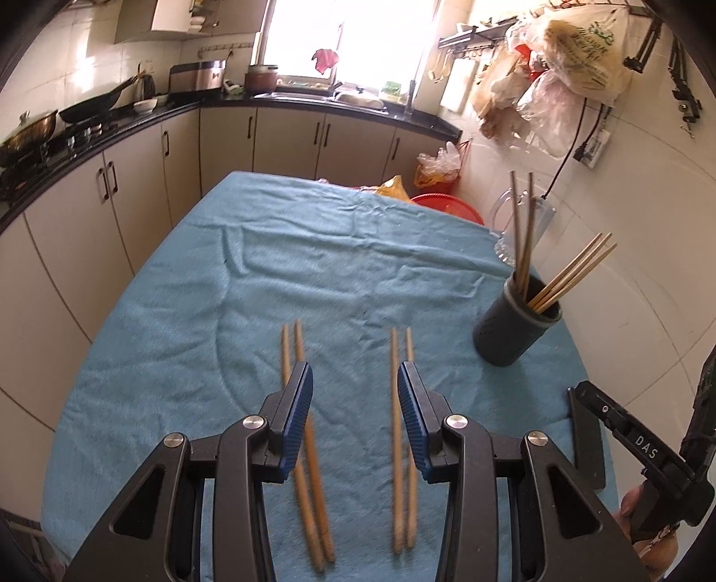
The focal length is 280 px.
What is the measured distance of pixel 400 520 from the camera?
0.168 m

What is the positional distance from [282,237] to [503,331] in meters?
0.323

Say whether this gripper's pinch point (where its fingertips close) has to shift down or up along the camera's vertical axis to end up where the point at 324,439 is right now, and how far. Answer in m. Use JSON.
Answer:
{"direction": "down", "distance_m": 0.086}

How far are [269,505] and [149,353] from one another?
0.184 metres

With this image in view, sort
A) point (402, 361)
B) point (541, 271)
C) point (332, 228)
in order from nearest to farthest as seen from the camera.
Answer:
point (402, 361), point (332, 228), point (541, 271)

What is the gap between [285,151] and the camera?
4.282 ft

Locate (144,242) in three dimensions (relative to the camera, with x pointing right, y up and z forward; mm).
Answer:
(-981, 260, 984)

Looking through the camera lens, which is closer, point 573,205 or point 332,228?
point 332,228

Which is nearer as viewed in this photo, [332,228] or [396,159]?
[332,228]

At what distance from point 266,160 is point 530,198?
4.796 ft

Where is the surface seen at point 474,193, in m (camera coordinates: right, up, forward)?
(0.515, 0.456, 1.053)

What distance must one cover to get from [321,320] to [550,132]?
0.755 metres

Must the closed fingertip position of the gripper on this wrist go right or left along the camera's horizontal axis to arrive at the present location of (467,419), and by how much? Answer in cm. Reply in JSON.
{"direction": "right", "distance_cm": 3.6}

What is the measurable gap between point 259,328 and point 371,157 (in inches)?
52.33

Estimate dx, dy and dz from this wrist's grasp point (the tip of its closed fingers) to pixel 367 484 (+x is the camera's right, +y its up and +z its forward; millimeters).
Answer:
(10, -119, 61)

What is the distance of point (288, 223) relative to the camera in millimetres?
422

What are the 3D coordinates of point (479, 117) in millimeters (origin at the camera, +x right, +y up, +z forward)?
(478, 698, 812)

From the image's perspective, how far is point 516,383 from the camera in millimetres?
299

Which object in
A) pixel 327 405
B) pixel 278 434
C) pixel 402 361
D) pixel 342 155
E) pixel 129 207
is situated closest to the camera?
pixel 278 434

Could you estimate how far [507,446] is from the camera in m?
0.065

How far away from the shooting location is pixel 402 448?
0.719ft

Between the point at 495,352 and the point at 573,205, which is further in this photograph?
the point at 573,205

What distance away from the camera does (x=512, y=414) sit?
0.870 ft

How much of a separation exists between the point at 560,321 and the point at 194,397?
0.577m

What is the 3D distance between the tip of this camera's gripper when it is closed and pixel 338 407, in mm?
126

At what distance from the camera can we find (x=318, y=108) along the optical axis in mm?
1141

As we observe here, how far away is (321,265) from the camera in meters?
0.367
